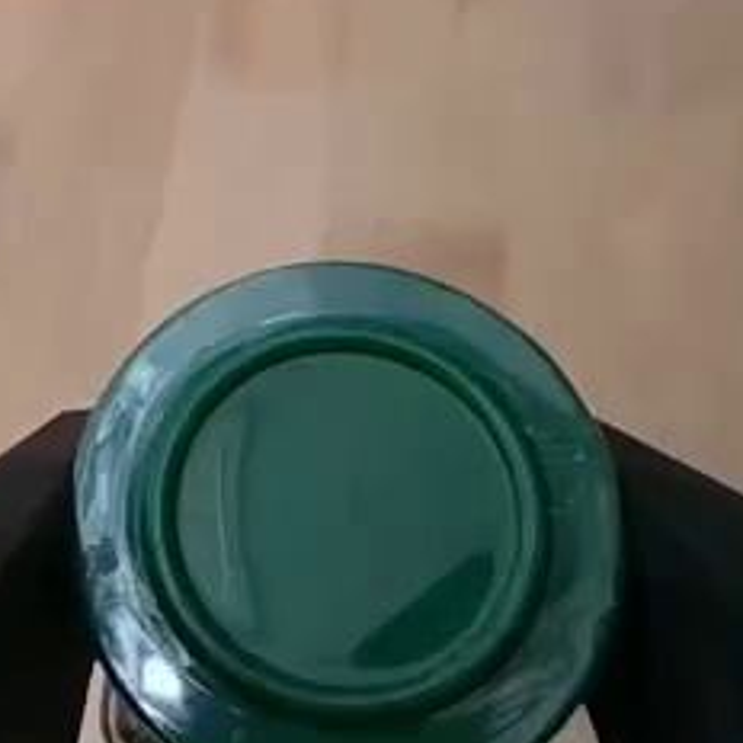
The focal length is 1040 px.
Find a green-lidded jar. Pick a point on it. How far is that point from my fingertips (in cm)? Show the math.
Where the fingertips would meet: pixel (319, 473), depth ≈ 11.0 cm
Green-lidded jar: pixel (353, 501), depth ≈ 7.8 cm
Forward = object depth - fingertip depth = 7.8 - 11.0 = -3.2 cm
Right of the fingertips ≈ 0.0 cm
Down from the fingertips ≈ -0.3 cm
Total distance = √(forward² + right² + down²) = √((-3.2)² + 0.0² + (-0.3)²) = 3.2 cm
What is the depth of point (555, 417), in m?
0.082
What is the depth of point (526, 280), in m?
0.272
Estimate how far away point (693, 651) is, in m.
0.074
